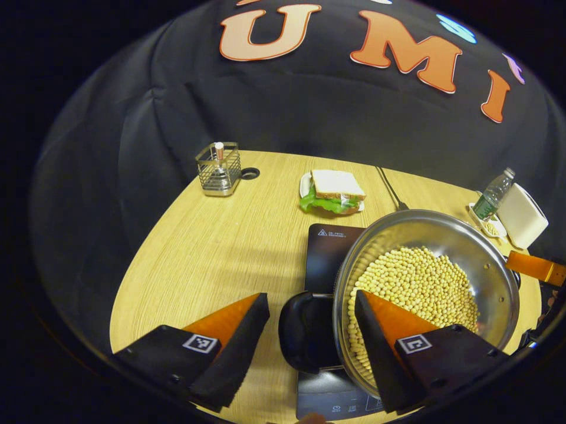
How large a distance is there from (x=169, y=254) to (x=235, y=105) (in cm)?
50.3

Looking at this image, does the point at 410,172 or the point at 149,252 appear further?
the point at 410,172

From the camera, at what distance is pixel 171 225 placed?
0.35m

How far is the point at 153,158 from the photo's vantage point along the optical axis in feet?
1.77

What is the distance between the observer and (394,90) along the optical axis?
35.0 centimetres

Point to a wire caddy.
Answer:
(219, 170)

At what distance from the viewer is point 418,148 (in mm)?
469

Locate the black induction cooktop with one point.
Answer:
[328, 248]

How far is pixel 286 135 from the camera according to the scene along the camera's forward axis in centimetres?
55.3

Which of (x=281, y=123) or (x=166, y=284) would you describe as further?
(x=281, y=123)

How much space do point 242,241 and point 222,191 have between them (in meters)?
0.15

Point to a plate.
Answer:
[305,186]

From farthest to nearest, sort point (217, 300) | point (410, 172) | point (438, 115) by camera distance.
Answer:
point (410, 172)
point (438, 115)
point (217, 300)

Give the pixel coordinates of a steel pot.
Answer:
(450,226)

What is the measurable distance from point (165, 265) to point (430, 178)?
85.9 cm

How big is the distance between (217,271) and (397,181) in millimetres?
577

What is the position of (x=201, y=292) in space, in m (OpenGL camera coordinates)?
(-0.131, -0.141, -0.253)

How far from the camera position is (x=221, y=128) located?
55.9 cm

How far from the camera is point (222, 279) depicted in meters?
0.27

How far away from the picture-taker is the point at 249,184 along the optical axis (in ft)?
1.54

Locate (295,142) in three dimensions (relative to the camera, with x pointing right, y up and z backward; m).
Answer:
(0.034, 0.252, -0.568)
